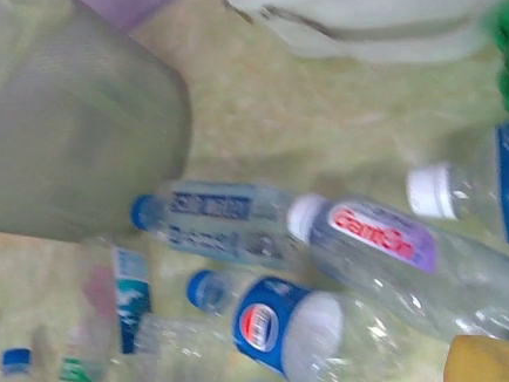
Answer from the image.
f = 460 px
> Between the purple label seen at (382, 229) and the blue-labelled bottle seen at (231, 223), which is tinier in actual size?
the purple label
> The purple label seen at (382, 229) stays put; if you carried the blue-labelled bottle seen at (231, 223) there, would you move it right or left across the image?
right
